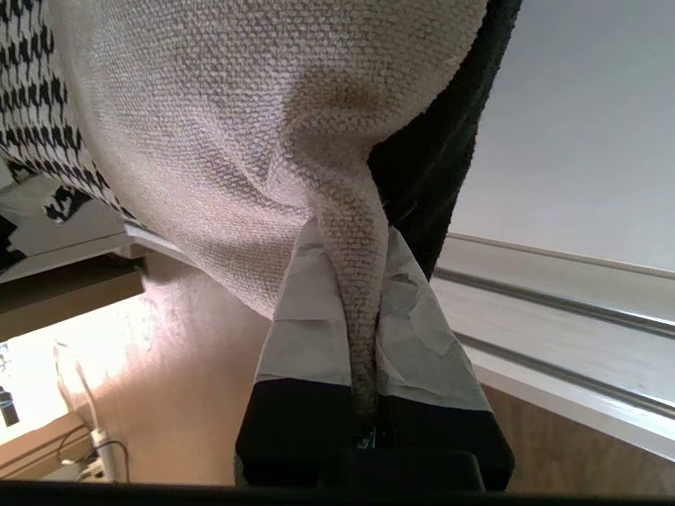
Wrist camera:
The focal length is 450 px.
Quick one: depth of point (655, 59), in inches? 7.0 in
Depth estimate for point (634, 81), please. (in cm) 18.4 cm
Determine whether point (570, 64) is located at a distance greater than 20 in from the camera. no
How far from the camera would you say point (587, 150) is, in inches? 8.1 in
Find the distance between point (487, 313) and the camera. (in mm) 274 mm
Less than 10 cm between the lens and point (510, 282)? no
